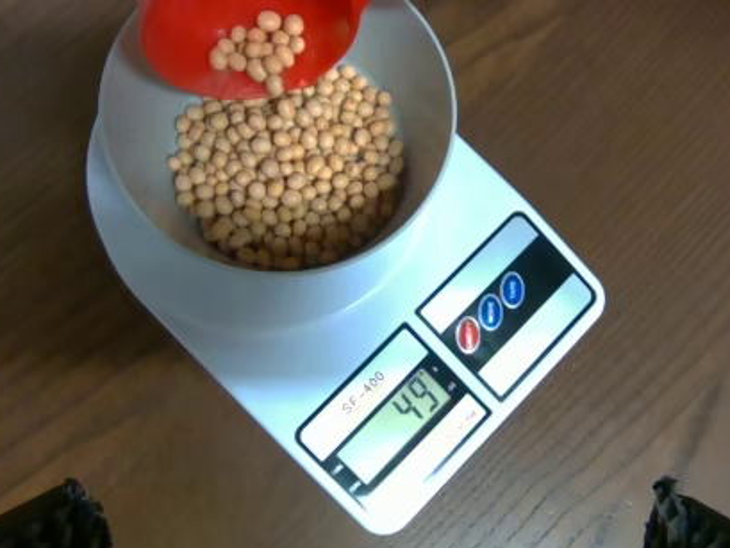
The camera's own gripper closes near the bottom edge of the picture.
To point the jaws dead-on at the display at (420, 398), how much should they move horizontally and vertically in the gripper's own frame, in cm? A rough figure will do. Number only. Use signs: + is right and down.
[+2, +7]
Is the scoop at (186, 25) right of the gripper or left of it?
left
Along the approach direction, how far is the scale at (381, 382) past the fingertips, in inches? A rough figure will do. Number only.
5
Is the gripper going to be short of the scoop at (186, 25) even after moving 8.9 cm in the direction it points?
Yep.
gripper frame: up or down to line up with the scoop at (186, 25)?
up
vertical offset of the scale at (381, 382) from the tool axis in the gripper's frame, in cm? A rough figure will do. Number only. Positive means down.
+6
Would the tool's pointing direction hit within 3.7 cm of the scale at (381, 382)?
Nope.
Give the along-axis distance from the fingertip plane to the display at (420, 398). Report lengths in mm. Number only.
138
